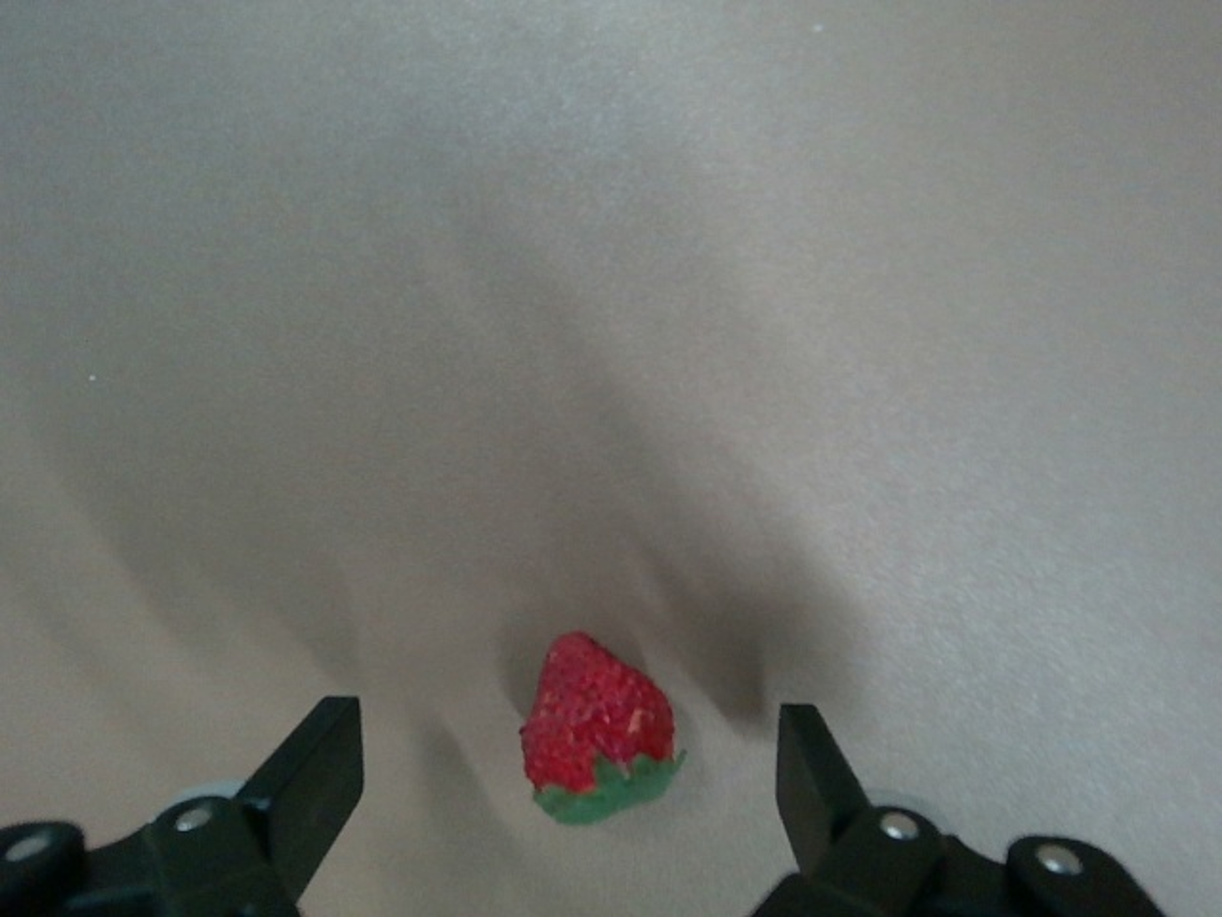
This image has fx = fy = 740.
the strawberry at (596, 734) physical width: 0.030 metres
camera depth of the strawberry at (596, 734): 0.141 metres
